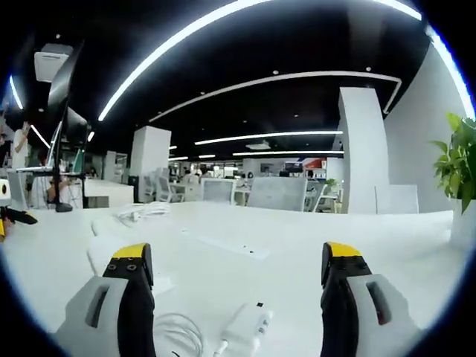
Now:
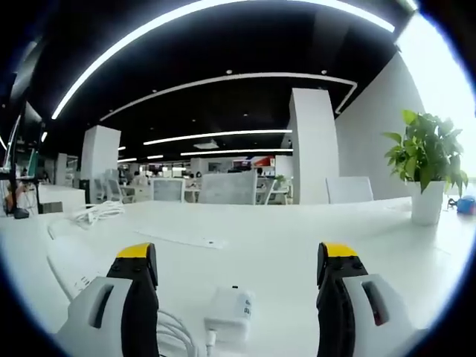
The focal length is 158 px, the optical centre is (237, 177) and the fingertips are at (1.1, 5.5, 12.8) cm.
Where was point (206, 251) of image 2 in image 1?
[243, 260]
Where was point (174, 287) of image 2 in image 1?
[206, 294]
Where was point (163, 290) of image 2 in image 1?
[192, 295]
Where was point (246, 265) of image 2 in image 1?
[279, 281]
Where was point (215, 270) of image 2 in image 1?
[248, 282]
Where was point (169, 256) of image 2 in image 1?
[206, 262]
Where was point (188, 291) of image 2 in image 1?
[217, 300]
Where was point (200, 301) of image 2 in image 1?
[226, 312]
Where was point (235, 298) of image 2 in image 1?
[255, 317]
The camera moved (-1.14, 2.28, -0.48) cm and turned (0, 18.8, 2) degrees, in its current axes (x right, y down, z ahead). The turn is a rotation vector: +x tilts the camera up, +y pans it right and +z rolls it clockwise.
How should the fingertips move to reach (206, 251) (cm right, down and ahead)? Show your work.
Match in image 1: (243, 260)
Lens distortion: too large to triangulate
Depth ≈ 28.0 cm
Right of the camera ≈ -6.0 cm
Down from the camera ≈ 14.3 cm
Offset = (right, down, depth) - fingertips = (-6.0, 14.3, 28.0) - (1.1, 5.5, 12.8) = (-7.1, 8.8, 15.2) cm
Would the fingertips close on that exact spot? no
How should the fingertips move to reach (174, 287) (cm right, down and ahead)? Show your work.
Match in image 1: (206, 294)
Lens distortion: too large to triangulate
Depth ≈ 15.3 cm
Right of the camera ≈ -8.0 cm
Down from the camera ≈ 14.0 cm
Offset = (right, down, depth) - fingertips = (-8.0, 14.0, 15.3) - (1.1, 5.5, 12.8) = (-9.1, 8.5, 2.5) cm
Would the fingertips close on that exact spot? no
